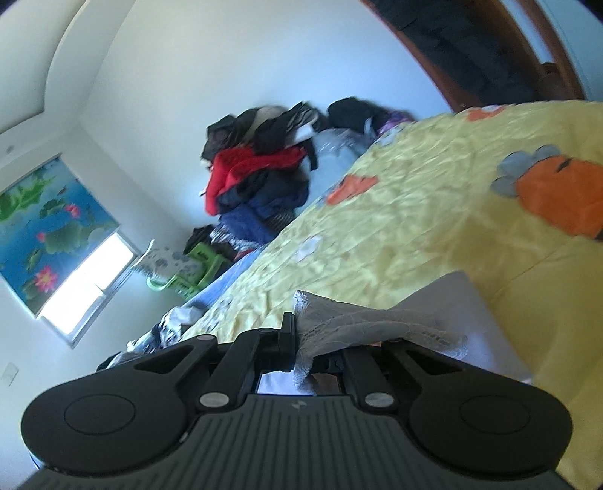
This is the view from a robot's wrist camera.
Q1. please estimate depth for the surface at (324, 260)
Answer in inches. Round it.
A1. 16 inches

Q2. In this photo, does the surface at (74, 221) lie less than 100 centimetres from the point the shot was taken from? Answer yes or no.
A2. no

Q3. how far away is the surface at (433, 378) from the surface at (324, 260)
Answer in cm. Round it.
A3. 34 centimetres

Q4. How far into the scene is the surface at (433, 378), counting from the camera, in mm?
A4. 61 millimetres

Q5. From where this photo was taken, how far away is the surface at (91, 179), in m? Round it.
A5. 2.19 metres

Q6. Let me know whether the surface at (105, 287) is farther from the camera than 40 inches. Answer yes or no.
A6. yes

